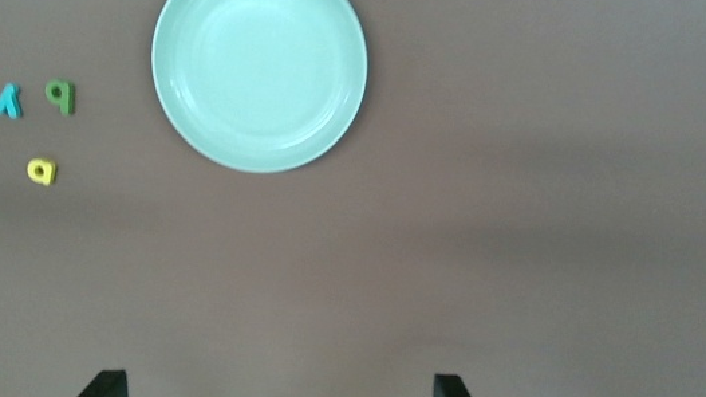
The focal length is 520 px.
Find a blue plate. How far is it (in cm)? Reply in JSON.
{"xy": [260, 47], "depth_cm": 48.9}
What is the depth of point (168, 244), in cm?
57.1
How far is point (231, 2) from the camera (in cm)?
47.4
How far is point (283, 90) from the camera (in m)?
0.502
